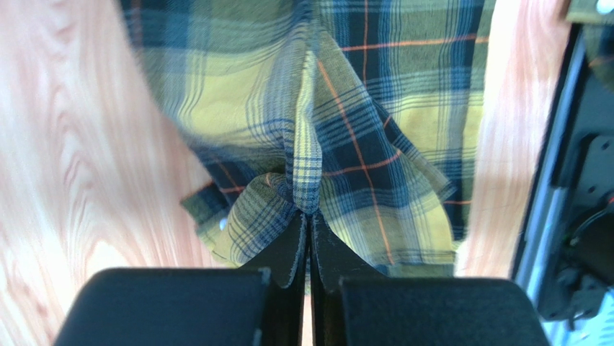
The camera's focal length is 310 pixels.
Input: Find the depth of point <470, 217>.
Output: Close to 286 mm.
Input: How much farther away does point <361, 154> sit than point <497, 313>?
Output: Looks like 171 mm.
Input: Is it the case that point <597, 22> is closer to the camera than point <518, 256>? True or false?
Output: True.
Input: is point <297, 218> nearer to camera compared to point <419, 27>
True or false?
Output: True.
